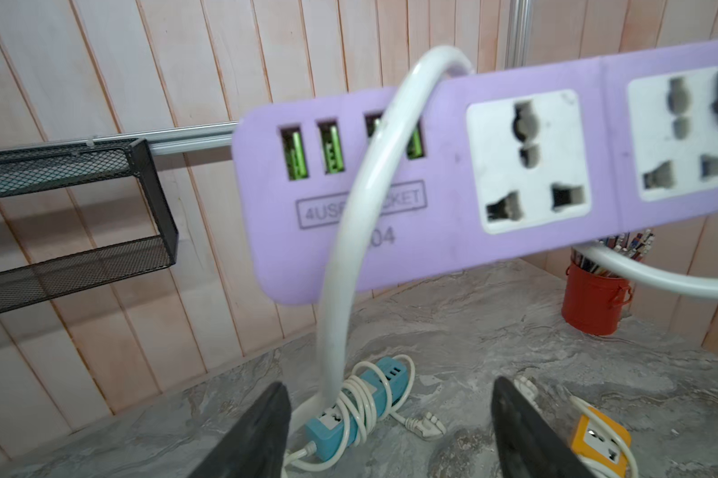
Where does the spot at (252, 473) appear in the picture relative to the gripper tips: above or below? below
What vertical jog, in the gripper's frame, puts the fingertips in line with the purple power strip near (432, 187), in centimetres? up: 5.9
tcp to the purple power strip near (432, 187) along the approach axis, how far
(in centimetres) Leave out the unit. 1.3
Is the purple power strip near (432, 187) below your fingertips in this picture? no
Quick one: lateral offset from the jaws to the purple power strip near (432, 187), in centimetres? right: 1.1
